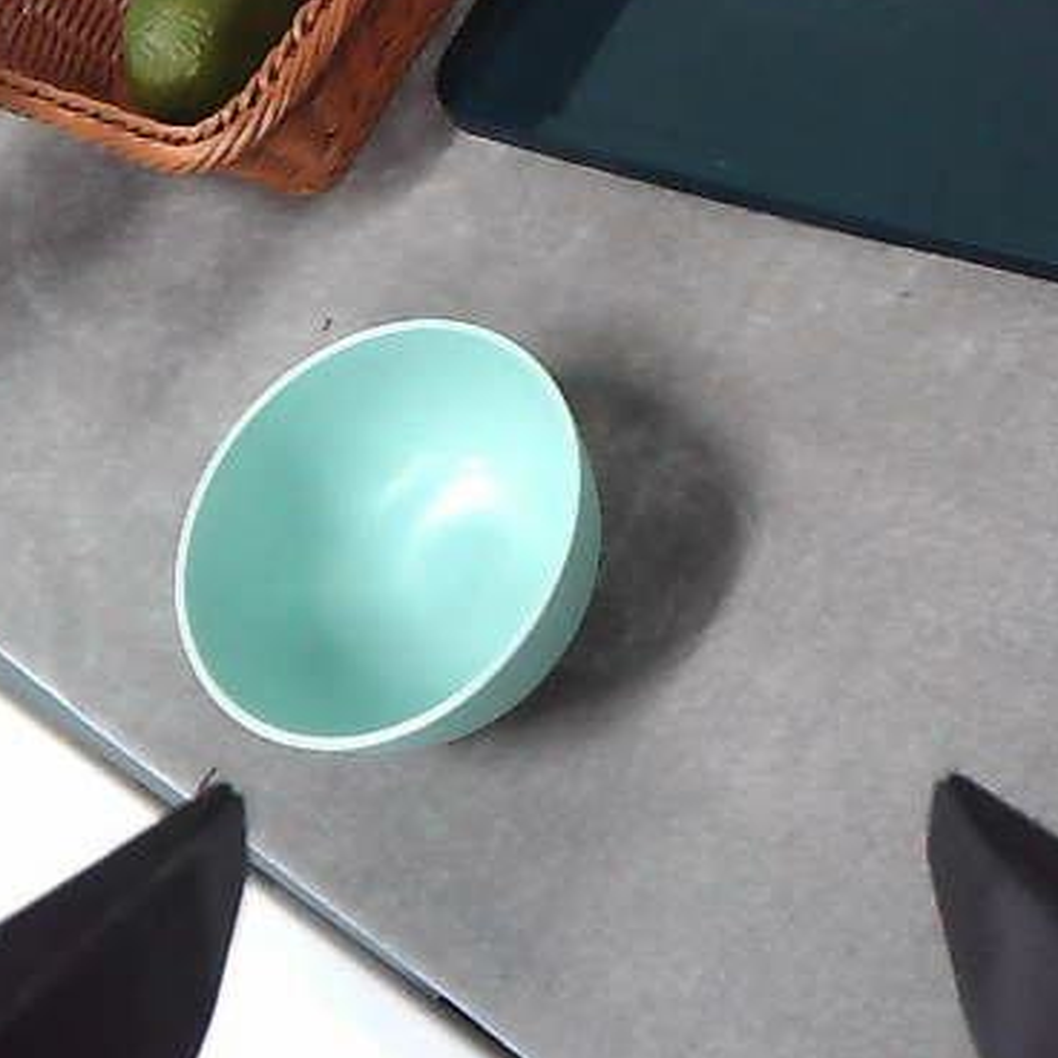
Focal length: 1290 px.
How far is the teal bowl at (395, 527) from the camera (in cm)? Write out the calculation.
Actual span ≈ 11.6 cm
Opposite edges: (182, 534), (599, 534)
Span in pixels = 599 - 182 = 417 px
Depth = focal length * actual span / span in pixels = 1290 * 11.6 / 417 = 35.9 cm
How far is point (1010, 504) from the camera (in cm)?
32.7
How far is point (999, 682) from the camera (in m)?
0.311
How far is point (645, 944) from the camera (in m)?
0.319
